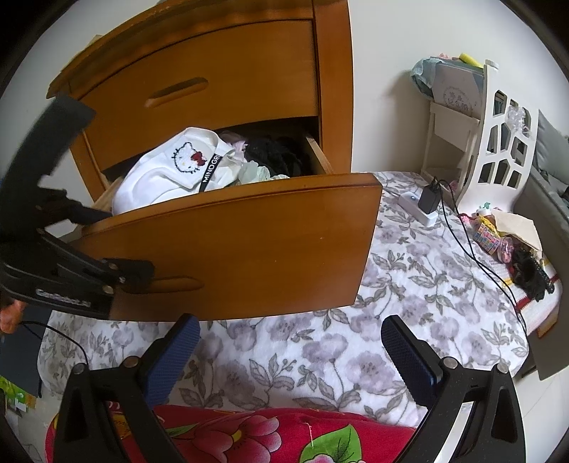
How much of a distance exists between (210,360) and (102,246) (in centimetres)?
24.8

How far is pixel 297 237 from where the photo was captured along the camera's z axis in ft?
0.49

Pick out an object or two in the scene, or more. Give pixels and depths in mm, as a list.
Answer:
- drawer (227, 245): 149 mm

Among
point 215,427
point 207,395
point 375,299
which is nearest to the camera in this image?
point 215,427

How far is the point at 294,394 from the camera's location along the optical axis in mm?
263

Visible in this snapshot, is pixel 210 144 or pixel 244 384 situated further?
pixel 244 384

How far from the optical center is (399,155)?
0.66 m

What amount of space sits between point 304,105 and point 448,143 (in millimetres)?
738

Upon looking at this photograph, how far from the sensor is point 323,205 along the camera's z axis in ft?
0.43

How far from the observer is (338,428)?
0.391 ft

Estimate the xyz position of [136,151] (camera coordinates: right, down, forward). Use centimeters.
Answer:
(-23.8, -15.6, 25.3)

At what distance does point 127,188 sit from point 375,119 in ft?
2.24

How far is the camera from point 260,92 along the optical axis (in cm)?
22.7

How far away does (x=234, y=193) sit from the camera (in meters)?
0.13

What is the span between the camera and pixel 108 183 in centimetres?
28.3

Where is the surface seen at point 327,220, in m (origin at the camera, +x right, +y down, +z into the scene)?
(0.026, -0.020, 0.141)

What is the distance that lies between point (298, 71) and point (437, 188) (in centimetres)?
40.9

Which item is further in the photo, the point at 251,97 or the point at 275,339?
the point at 275,339
